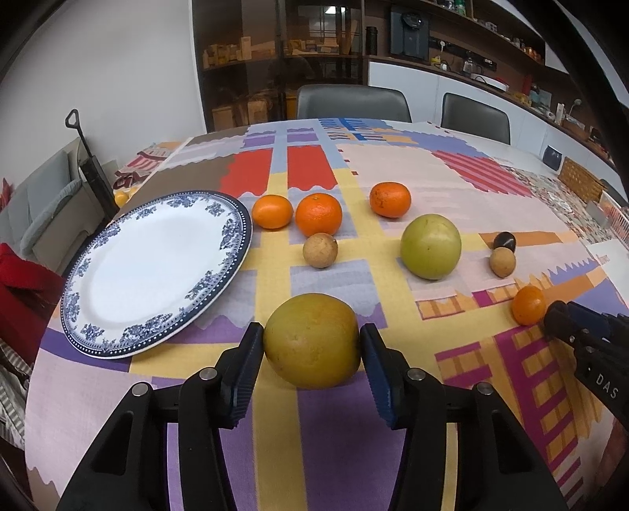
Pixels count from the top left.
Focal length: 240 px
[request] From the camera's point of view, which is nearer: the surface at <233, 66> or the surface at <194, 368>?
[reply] surface at <194, 368>
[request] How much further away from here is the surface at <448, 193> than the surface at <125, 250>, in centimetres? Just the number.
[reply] 6.9
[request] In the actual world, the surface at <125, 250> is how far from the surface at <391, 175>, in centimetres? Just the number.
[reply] 34.2
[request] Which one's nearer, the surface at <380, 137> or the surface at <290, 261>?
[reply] surface at <290, 261>
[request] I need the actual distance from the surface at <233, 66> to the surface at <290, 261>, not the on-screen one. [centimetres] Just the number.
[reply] 132.8
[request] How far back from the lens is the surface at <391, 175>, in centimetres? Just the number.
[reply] 30.2
